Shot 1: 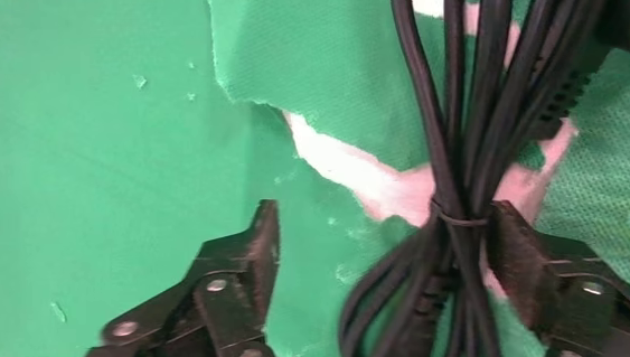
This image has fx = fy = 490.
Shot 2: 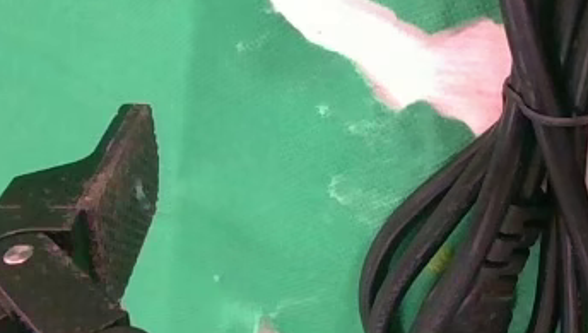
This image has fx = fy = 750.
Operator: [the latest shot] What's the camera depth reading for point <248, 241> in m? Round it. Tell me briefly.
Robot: Roughly 0.24m from the viewpoint.
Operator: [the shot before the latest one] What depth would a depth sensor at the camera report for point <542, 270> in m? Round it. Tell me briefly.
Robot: Around 0.12m.
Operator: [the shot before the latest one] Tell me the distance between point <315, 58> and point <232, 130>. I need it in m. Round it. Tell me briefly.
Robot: Estimated: 0.06m.
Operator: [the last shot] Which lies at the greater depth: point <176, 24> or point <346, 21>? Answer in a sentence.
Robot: The more distant is point <176, 24>.
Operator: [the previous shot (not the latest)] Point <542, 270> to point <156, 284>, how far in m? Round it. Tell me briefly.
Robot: 0.22m
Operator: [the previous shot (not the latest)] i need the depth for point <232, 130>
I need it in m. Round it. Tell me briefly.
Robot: Roughly 0.22m from the viewpoint.
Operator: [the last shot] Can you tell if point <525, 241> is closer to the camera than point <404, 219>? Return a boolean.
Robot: true
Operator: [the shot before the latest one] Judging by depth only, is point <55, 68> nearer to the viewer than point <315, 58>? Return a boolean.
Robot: false
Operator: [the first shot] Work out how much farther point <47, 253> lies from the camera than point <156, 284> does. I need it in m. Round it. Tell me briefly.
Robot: Roughly 0.06m.
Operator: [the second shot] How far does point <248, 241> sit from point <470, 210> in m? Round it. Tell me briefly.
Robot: About 0.09m.
